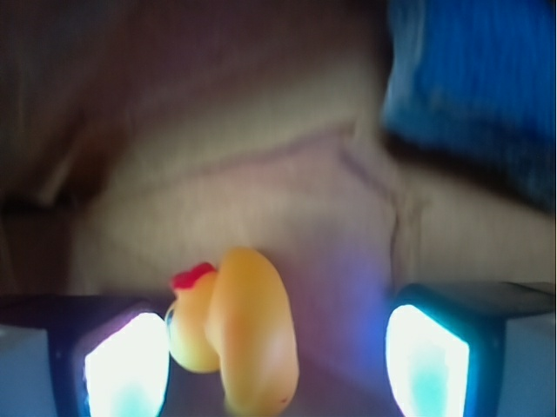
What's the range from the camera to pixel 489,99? 62 mm.
